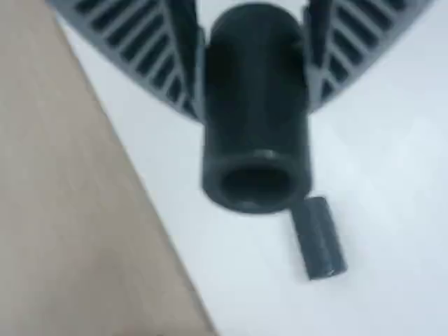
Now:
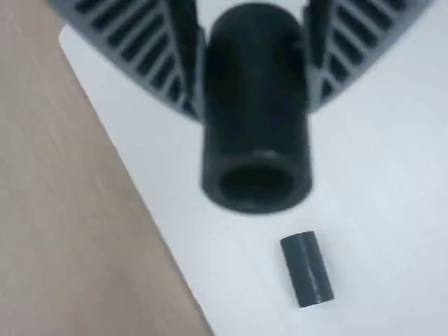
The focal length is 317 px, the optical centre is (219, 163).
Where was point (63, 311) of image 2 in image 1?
out of view
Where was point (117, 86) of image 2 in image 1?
[102, 98]
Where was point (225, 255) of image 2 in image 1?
[220, 279]
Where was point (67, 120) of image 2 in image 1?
[47, 137]
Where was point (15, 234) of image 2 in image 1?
out of view
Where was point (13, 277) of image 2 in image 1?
out of view
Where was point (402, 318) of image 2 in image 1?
out of view
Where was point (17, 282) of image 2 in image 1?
out of view
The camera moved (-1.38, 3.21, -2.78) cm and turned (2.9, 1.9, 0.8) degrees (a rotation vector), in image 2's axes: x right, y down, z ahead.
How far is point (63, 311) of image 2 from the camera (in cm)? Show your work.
In image 1: out of view, so can't triangulate
Depth ≈ 28.4 cm
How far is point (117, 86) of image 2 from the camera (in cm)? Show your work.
In image 1: (102, 98)
Lens distortion: small
With the camera's turn undone = (102, 98) rotated by (-2.9, -1.9, -0.8) degrees = (90, 116)
Shift in y = 116 - 86 = 30 px
Pixels from centre = 116 - 163 = -47 px
Depth = (focal length * move down - pixels from centre * move ahead) / shift = (317 * 3.21 - (-47) * (-2.78)) / 30 = (1017.57 - 130.66) / 30 = 886.91 / 30 = 29.6 cm
